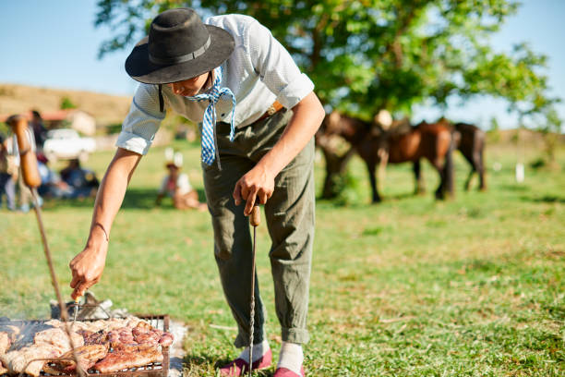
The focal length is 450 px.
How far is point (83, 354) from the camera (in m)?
2.041
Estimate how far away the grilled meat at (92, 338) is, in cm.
227.1
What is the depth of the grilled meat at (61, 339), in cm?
217.4
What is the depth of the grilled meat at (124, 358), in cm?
206.4
